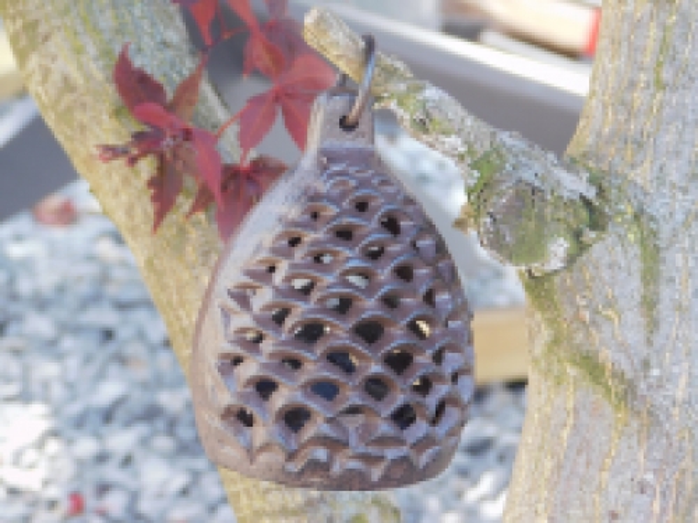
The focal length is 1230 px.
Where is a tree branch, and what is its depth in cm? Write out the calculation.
Location: (486, 156)
Edges: (307, 14), (584, 248)
Size in pixels = sqrt((584 - 307)^2 + (248 - 14)^2) = 363 px
Real size: about 11.2 cm
Depth = focal length * real size / size in pixels = 1230 * 11.2 / 363 = 38.0 cm
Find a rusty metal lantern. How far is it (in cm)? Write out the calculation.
Location: (334, 324)
Edges: (325, 487), (367, 39)
Size in pixels = sqrt((367 - 325)^2 + (487 - 39)^2) = 450 px
Real size: about 13.6 cm
Depth = focal length * real size / size in pixels = 1230 * 13.6 / 450 = 37.2 cm
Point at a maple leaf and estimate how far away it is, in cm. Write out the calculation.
Location: (165, 135)
Edges: (127, 46), (219, 204)
Size in pixels = sqrt((219 - 127)^2 + (204 - 46)^2) = 183 px
Real size: about 6.5 cm
Depth = focal length * real size / size in pixels = 1230 * 6.5 / 183 = 43.7 cm
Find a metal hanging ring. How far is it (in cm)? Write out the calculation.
Location: (365, 84)
Edges: (351, 129), (372, 35)
Size in pixels = sqrt((372 - 351)^2 + (129 - 35)^2) = 96 px
Real size: about 2.9 cm
Depth = focal length * real size / size in pixels = 1230 * 2.9 / 96 = 37.2 cm
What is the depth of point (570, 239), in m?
0.38
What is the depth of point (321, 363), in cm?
36.2
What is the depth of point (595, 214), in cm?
38.4
